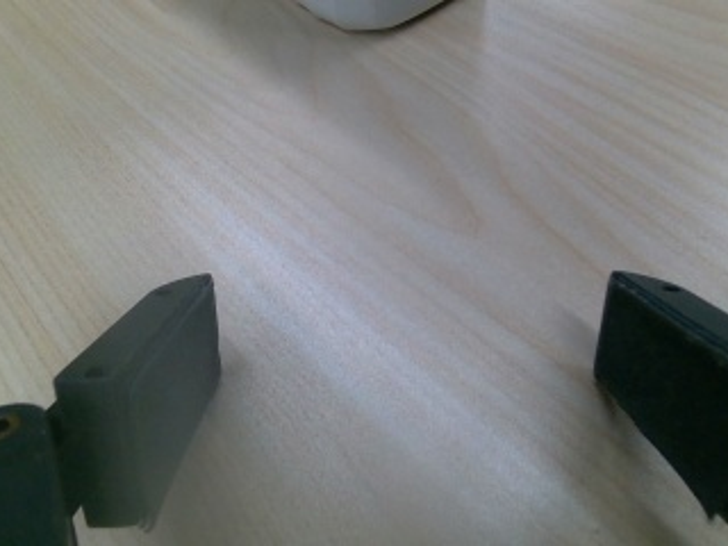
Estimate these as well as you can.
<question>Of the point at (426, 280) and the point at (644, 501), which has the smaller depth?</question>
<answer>point at (644, 501)</answer>
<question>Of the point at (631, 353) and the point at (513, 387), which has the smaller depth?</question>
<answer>point at (631, 353)</answer>
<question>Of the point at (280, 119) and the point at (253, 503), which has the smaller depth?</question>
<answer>point at (253, 503)</answer>
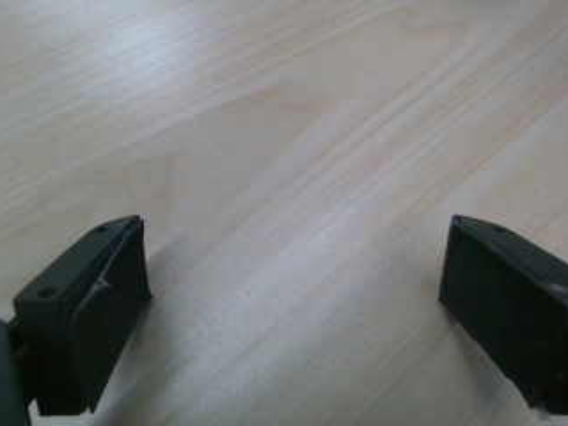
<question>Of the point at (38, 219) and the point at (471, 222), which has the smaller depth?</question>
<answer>point at (471, 222)</answer>
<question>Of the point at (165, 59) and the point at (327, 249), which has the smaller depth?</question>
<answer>point at (327, 249)</answer>
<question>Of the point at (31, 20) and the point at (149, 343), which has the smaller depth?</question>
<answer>point at (149, 343)</answer>
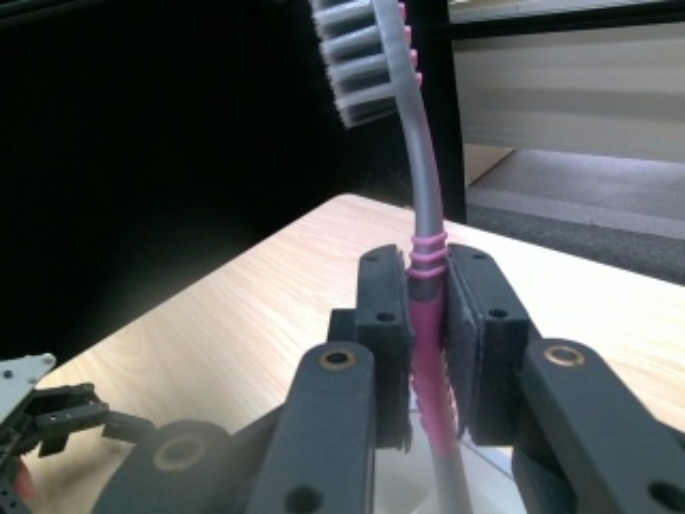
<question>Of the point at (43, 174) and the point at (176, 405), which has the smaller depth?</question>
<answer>point at (176, 405)</answer>
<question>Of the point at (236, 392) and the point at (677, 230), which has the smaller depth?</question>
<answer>point at (236, 392)</answer>
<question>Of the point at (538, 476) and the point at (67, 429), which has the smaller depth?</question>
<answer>point at (538, 476)</answer>
